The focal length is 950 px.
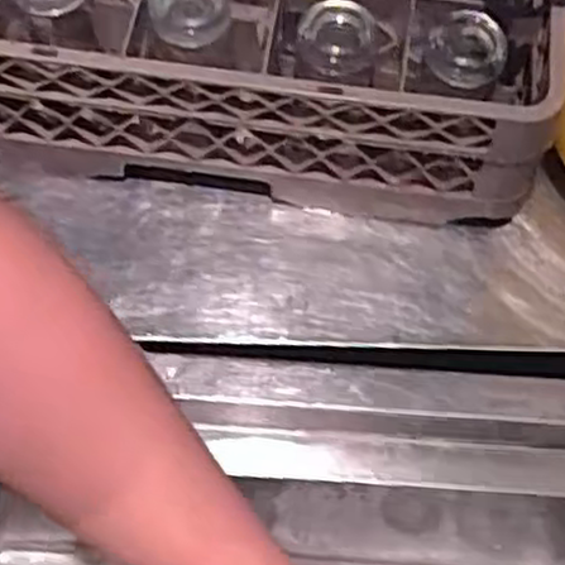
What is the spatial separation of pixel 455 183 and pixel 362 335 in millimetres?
128

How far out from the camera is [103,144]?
0.70 m

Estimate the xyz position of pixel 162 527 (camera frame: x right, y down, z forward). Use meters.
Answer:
(-0.051, 0.105, 0.423)

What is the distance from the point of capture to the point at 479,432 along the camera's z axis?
0.64m

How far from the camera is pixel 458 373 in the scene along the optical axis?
2.159 ft

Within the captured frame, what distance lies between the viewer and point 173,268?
707 millimetres

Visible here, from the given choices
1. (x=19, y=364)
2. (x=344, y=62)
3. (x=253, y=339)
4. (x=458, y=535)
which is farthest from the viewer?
(x=458, y=535)

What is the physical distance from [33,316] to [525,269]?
1.388ft

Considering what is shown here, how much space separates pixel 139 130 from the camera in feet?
2.23

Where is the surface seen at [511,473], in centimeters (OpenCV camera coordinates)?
(15.2, 12.6, 63.6)

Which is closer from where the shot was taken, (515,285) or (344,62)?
(344,62)

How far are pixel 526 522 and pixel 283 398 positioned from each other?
0.778 feet

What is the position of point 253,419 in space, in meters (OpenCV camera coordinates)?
(-0.019, 0.090, 0.643)

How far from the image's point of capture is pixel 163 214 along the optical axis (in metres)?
0.73

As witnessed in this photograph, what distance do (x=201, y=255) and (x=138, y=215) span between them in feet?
0.20

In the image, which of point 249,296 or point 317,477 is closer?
point 317,477

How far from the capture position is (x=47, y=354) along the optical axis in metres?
0.40

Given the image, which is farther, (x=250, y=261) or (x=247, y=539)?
(x=250, y=261)

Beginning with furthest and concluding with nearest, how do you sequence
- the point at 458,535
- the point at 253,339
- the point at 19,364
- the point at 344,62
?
the point at 458,535 → the point at 253,339 → the point at 344,62 → the point at 19,364

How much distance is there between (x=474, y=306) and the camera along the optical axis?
696mm

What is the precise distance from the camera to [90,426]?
1.333 feet

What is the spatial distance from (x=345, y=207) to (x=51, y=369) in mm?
356

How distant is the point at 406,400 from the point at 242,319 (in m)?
0.13
